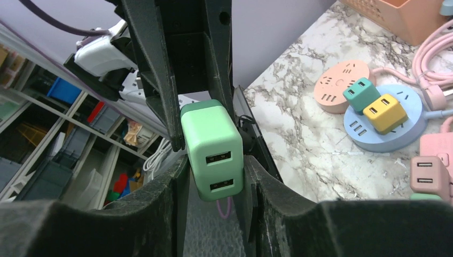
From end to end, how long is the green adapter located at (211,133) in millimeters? 54
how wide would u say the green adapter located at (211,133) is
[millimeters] 26
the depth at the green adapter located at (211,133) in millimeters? 107
